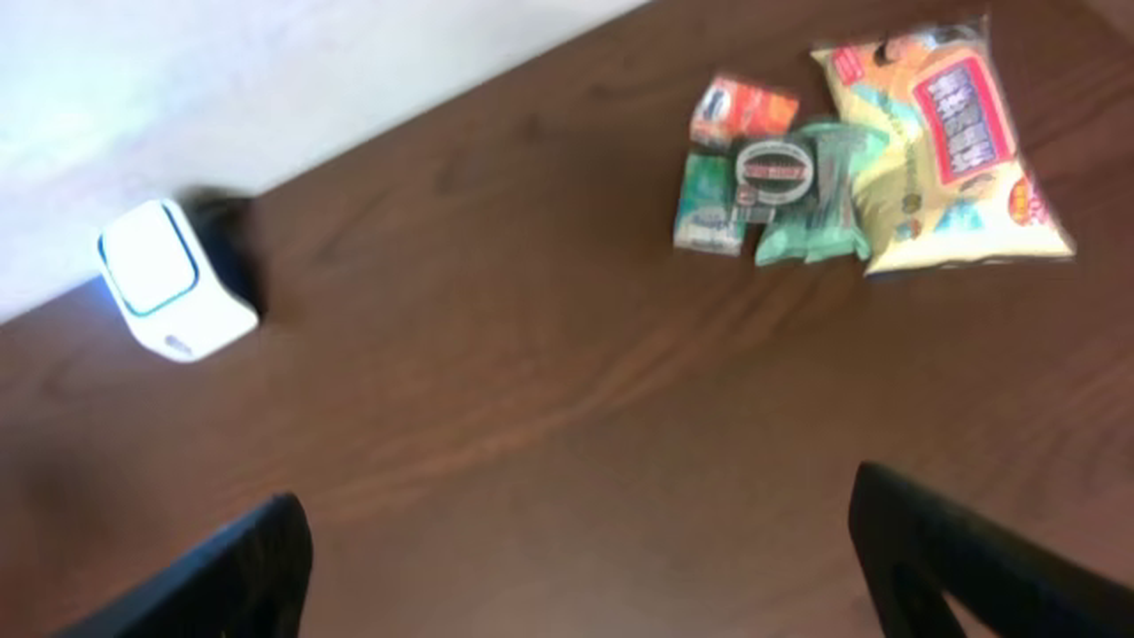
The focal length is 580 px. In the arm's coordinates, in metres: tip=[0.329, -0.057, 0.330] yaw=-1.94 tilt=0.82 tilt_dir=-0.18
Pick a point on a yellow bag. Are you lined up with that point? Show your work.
Yellow bag: pixel (950, 202)
Going straight down, the gripper lands at: (659, 541)
Offset right in the picture ≈ 0.209 m
Offset up in the picture ≈ 0.212 m
Picture right, in the arm's axes = (cos(yaw), sin(yaw)) = (cos(-1.94), sin(-1.94)) = (-0.361, -0.933)
Picture up, in the arm's axes = (-sin(yaw), cos(yaw)) = (0.933, -0.361)
Move = offset right × picture right + offset up × picture up = 0.209 × (-0.361, -0.933) + 0.212 × (0.933, -0.361) = (0.122, -0.272) m
Goal = tip + move = (0.329, -0.057) + (0.122, -0.272) = (0.451, -0.329) m
Distance to move = √(0.122² + (-0.272)²) = 0.298 m
Lined up (within 0.02 m)? 0.298 ≥ 0.02, so no
